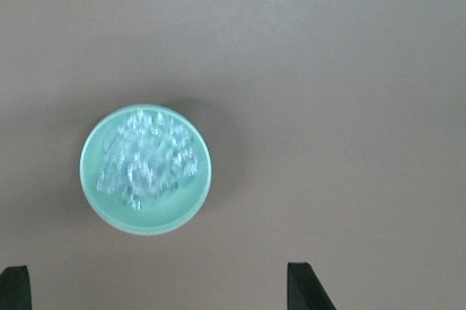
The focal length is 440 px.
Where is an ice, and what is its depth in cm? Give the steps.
Position in the image: (149, 159)
Edges: (113, 193), (183, 124)
Apparent span = sqrt((183 - 113)^2 + (193 - 124)^2) = 98 px
Actual span: about 10.8 cm
Distance = focal length * actual span / apparent span = 440 * 10.8 / 98 = 48.5 cm
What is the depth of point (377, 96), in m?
0.483
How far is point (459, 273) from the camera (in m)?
0.512
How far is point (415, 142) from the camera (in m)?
0.490
